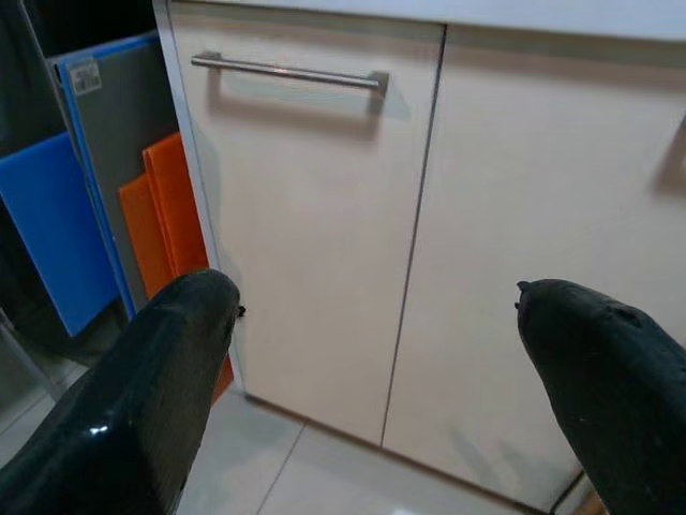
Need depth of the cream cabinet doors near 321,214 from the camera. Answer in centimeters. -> 51.1 cm
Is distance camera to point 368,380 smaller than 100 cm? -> Yep
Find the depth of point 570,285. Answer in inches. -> 3.5 in
